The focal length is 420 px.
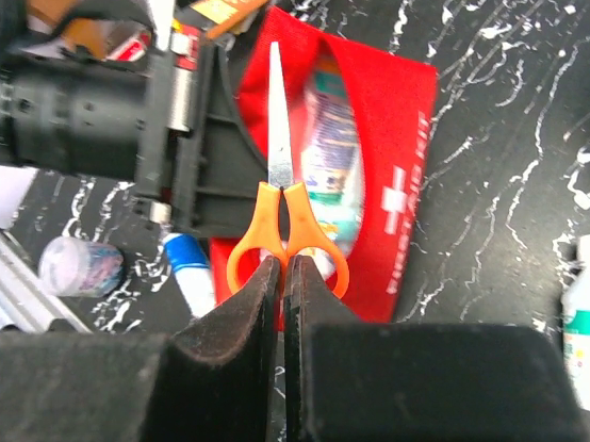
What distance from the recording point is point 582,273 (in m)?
0.247

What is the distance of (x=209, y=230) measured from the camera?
8.70 inches

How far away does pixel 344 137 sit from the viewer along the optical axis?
25.1 cm

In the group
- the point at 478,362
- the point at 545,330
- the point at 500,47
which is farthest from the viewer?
the point at 500,47

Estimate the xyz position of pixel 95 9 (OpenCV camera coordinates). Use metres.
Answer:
(-0.094, -0.100, 0.197)

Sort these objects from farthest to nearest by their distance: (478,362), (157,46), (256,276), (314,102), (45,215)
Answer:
(45,215)
(314,102)
(157,46)
(256,276)
(478,362)

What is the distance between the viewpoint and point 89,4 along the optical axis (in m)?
0.196

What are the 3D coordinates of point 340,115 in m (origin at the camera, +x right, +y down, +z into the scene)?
(0.027, -0.063, 0.249)

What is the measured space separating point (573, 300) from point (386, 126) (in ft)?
0.505

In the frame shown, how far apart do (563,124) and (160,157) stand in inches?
10.81

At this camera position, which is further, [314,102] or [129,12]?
[314,102]

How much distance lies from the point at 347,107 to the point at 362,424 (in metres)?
0.237

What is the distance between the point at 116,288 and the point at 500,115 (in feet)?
1.327

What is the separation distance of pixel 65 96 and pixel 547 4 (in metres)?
0.340

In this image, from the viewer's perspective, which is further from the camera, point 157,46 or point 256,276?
point 157,46

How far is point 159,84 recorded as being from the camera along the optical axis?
0.194m

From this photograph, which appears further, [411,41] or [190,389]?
[411,41]

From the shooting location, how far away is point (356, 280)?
233 mm

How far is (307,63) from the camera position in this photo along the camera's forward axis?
22.1 cm

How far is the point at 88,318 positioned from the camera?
46.3 centimetres

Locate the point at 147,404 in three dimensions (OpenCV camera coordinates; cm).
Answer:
(-1.2, 1.4, 3.3)

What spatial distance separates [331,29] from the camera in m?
0.395
